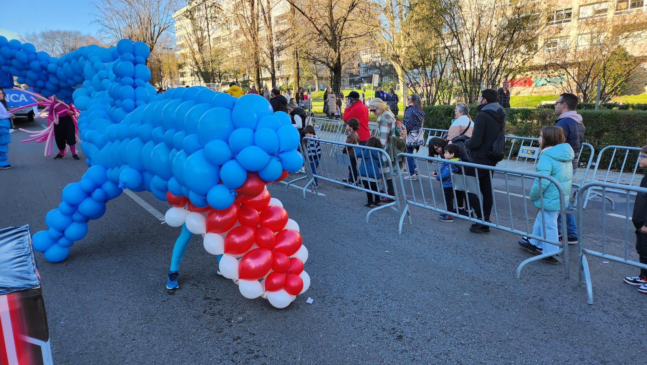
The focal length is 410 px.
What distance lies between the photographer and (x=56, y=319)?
140 inches

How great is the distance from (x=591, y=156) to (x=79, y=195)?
7491 millimetres

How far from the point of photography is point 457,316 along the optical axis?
3.53 meters

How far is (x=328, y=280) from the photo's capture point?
4.23m

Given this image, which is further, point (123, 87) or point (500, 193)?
point (500, 193)

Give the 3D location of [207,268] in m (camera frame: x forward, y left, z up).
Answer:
(4.57, 1.29, -0.96)

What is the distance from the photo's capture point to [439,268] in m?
4.51

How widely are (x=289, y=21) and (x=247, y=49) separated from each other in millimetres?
4278

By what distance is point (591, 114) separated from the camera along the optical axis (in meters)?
9.65

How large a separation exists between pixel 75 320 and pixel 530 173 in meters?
4.48

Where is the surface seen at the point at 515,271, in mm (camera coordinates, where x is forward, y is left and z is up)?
(4397, -2062, -957)

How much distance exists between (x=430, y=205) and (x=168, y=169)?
13.4 ft

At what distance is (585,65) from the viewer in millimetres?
14680

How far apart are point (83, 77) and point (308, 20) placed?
46.2 ft

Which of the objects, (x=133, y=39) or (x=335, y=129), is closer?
(x=335, y=129)

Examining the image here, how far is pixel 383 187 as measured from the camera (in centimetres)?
684

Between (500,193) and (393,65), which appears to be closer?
(500,193)

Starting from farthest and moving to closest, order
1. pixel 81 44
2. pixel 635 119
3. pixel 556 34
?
pixel 81 44 > pixel 556 34 > pixel 635 119

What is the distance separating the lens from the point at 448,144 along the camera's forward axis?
21.3 ft

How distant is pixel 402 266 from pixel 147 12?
3456 centimetres

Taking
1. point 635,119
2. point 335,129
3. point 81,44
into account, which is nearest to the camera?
point 635,119

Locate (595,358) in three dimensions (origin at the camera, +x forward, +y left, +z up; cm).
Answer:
(294, -195, -126)

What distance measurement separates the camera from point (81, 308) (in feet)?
12.3
